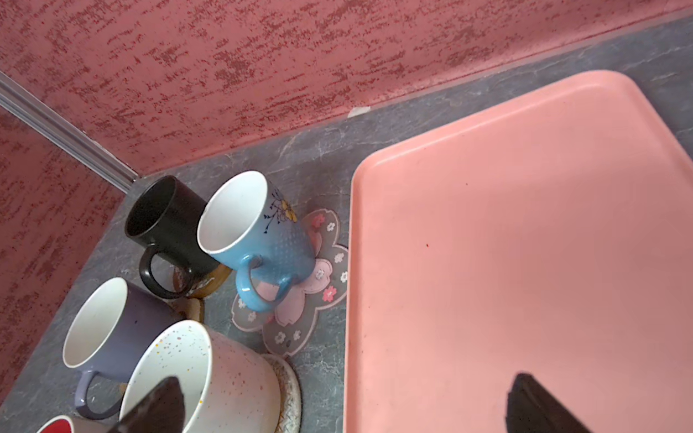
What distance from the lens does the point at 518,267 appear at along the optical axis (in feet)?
0.962

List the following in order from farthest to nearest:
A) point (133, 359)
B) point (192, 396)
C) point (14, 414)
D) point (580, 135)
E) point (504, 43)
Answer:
point (14, 414) > point (504, 43) > point (133, 359) > point (192, 396) > point (580, 135)

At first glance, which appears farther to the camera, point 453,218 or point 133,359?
point 133,359

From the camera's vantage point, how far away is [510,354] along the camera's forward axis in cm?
26.8

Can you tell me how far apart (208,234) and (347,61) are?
273mm

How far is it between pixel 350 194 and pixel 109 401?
37.0cm

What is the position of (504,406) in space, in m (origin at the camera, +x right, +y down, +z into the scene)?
(0.103, 0.115, 0.255)

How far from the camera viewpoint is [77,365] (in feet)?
1.179

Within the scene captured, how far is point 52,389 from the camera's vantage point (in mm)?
529

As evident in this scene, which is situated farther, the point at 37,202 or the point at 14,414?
the point at 37,202

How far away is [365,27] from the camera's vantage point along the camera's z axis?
1.409 ft

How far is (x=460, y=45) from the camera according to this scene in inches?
16.88

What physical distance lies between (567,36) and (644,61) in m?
0.089

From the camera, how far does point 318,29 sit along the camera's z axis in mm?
442

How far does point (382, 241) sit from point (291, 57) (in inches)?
10.63

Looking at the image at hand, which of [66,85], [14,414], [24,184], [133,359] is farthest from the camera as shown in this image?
[24,184]

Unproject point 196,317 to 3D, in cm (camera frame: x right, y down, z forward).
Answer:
(-17.8, 11.0, 44.8)

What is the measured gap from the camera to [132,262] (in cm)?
60.3

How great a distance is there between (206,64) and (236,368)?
1.338 ft

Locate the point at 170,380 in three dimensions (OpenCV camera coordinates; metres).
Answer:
(-0.044, 0.038, 0.094)

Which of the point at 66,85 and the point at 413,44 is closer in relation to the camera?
the point at 413,44

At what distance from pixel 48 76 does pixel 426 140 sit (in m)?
0.638

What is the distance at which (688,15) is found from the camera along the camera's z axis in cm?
33.3
